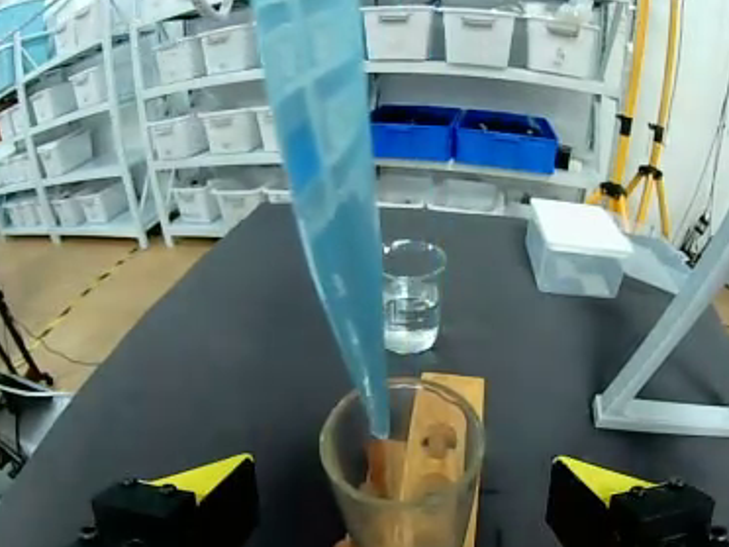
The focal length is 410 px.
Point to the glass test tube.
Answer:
[402, 546]

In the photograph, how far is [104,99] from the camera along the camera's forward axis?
2.000 metres

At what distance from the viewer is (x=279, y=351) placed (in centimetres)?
37.5

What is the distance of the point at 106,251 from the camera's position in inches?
95.01

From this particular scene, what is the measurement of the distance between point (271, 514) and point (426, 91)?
2208 mm

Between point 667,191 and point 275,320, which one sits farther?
point 667,191

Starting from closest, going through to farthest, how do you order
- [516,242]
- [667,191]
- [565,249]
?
[565,249] < [516,242] < [667,191]

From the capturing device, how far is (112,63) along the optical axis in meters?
1.802

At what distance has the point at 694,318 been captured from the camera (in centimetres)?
20.8

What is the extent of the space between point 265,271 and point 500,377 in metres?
0.308

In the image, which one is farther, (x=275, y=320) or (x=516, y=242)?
(x=516, y=242)

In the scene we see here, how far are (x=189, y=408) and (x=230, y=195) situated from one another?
190.1 cm

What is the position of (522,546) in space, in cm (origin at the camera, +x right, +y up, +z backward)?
(9.4, -16.6, -20.0)

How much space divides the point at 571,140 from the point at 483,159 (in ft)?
2.529

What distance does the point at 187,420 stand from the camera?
30.6 cm

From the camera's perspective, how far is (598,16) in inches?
58.53

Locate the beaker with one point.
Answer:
(412, 297)

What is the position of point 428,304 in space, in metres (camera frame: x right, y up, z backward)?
(0.053, -0.026, -0.339)

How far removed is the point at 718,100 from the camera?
150.6 centimetres
